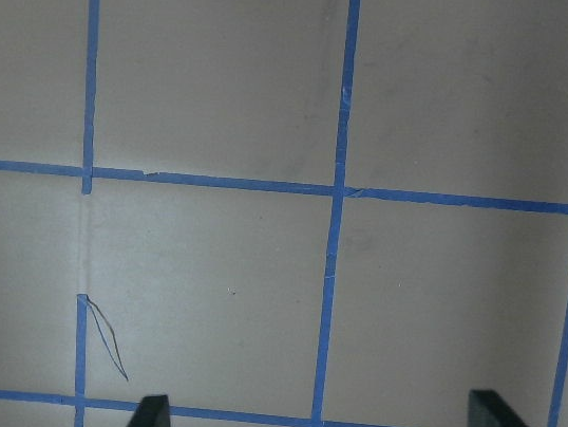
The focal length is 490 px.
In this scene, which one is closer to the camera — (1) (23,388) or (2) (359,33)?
(2) (359,33)

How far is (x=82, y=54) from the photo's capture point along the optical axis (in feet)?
1.54

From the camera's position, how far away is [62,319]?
496 millimetres

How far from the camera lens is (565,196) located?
0.47 meters

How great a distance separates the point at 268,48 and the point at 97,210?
0.23 metres

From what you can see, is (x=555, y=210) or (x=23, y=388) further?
(x=23, y=388)

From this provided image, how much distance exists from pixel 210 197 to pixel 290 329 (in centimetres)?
15.4

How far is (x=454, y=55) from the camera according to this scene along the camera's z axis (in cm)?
45.9

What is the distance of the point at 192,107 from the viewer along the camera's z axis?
0.47 m

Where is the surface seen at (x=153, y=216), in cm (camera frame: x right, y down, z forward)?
(-12.8, 0.3, 48.2)

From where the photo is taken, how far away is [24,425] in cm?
50.9

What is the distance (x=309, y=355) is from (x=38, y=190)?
0.32 metres

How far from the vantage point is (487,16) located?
0.45 metres

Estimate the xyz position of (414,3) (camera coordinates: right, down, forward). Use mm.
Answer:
(119, -192, 455)

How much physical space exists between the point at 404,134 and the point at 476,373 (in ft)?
0.81

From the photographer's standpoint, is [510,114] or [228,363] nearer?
[510,114]

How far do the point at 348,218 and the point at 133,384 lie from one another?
0.28 meters

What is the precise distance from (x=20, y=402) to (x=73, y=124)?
29.5cm

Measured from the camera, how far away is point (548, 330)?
48.2cm

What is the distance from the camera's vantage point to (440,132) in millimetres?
466

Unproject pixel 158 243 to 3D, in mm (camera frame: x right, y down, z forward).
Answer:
(-124, 30, 485)
